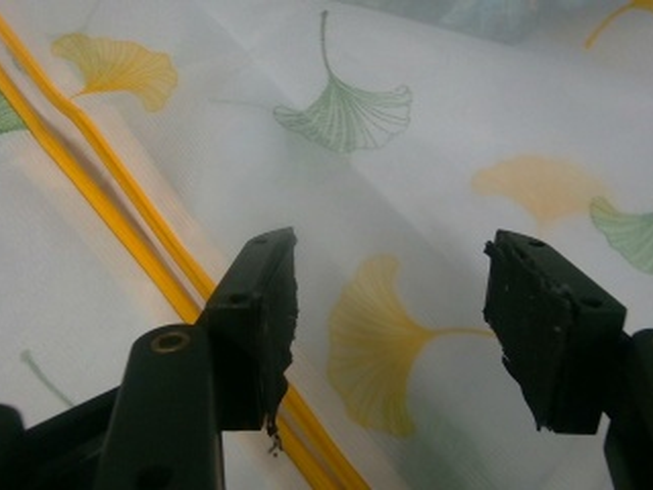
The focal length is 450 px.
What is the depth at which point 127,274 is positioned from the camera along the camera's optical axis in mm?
148

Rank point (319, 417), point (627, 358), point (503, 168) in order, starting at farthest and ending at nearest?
point (503, 168)
point (319, 417)
point (627, 358)

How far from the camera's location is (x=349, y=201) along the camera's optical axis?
16.0 centimetres

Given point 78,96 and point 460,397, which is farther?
point 78,96

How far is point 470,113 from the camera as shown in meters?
0.176

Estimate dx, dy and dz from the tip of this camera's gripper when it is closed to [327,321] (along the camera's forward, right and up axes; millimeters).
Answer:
(31, -14, -18)

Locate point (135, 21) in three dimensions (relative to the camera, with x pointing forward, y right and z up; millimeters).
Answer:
(191, -81, 95)

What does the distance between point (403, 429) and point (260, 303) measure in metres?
0.080

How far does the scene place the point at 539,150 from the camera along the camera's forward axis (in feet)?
0.560

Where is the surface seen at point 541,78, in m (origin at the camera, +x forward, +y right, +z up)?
(0.185, 0.092, 0.071)

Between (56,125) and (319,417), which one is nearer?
(319,417)

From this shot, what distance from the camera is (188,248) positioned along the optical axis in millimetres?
152

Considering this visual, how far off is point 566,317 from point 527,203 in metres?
0.103

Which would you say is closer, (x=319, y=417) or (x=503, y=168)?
(x=319, y=417)

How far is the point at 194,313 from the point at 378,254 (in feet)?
0.207

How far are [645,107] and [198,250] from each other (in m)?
0.191

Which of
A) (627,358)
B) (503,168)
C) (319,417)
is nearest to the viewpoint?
(627,358)

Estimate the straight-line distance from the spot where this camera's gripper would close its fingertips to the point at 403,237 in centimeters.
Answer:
4.6

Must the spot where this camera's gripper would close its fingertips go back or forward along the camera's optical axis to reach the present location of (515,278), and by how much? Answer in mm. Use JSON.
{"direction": "back", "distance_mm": 25}

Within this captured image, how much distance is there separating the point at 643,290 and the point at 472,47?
120 millimetres

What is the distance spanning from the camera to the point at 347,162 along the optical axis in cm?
16.6

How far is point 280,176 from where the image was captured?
163mm

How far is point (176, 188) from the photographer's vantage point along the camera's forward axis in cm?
16.0

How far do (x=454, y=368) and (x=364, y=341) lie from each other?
0.030 metres

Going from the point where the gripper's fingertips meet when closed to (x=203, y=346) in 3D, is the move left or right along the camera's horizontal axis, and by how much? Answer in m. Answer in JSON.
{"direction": "left", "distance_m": 0.034}

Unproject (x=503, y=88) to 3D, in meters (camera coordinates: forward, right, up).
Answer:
(0.182, 0.074, 0.065)

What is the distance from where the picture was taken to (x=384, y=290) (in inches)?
5.80
